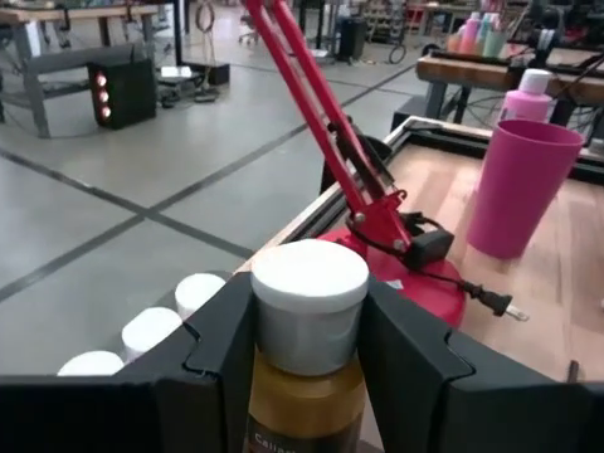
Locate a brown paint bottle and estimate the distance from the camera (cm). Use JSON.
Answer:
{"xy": [303, 403], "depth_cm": 9.2}

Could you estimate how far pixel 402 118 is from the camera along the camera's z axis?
224.2cm

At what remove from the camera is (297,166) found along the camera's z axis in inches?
110.01

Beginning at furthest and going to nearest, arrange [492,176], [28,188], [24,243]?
[28,188] > [24,243] > [492,176]

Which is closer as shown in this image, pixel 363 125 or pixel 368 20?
pixel 363 125

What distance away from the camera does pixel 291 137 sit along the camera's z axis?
3.25m

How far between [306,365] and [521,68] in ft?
5.62

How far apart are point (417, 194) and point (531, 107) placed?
16.5 cm

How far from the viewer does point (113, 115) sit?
119.53 inches

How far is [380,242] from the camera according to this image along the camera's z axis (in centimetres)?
34.0

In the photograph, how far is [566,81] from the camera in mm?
1462

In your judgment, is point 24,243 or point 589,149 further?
point 24,243

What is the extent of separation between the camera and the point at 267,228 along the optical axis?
208.4 centimetres

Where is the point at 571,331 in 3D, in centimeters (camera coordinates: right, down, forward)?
(22.7, 8.9, 36.1)

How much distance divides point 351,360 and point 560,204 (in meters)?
0.59

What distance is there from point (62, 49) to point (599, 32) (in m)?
3.56

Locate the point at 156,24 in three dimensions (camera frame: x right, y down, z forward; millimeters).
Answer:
(-1476, -2051, 4022)

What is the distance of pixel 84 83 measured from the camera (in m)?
3.03
